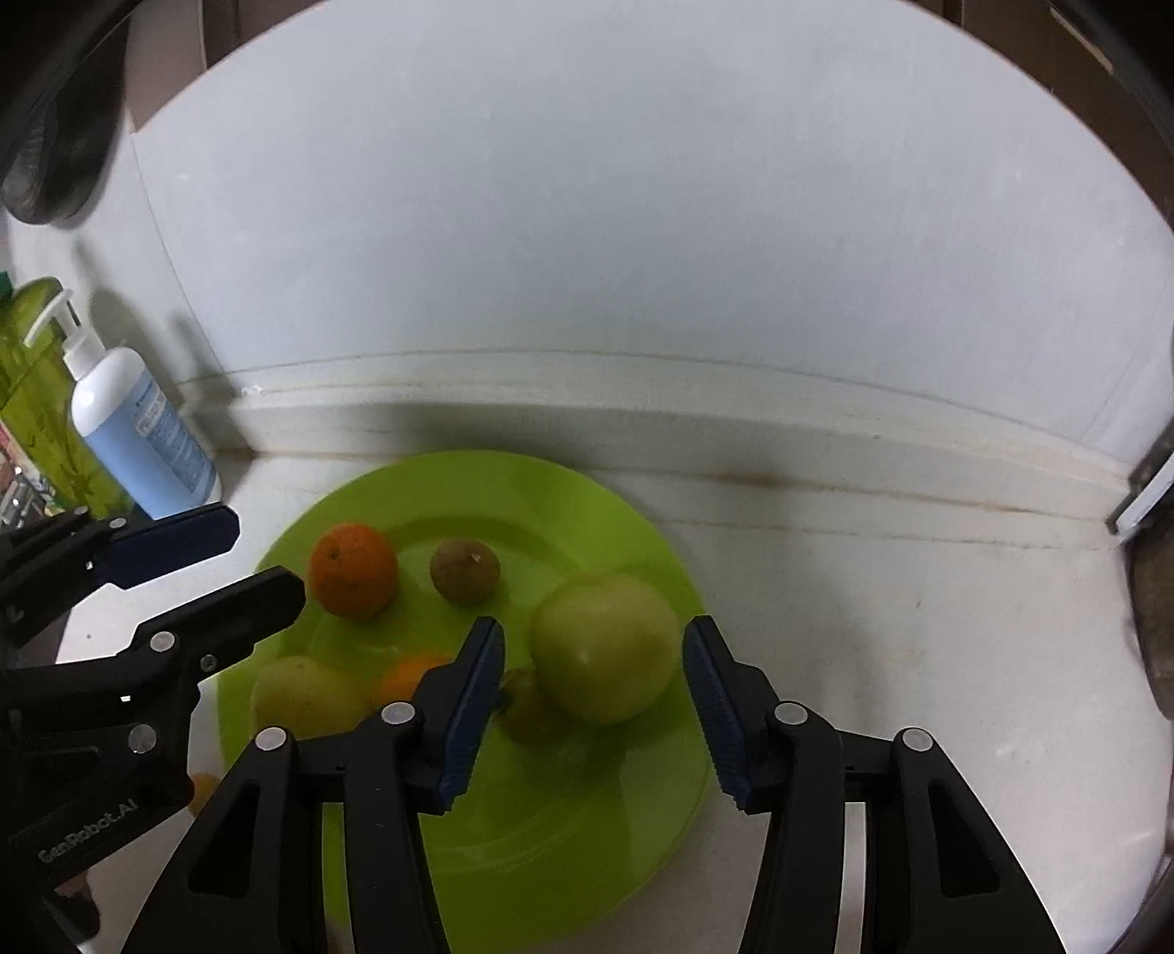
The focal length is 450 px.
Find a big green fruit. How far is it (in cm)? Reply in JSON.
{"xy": [605, 637], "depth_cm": 13.5}
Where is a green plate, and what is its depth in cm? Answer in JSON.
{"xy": [552, 836], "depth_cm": 13.0}
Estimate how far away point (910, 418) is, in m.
0.196
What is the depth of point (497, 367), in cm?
21.1
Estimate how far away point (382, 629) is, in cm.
18.3
